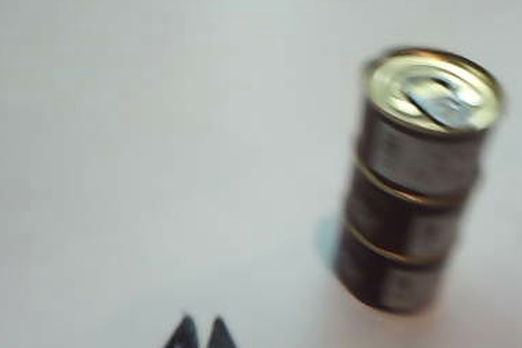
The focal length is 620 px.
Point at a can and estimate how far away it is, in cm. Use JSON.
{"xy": [434, 104], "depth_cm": 23.9}
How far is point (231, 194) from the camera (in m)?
0.339
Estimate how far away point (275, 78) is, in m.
0.436
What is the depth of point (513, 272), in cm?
31.1
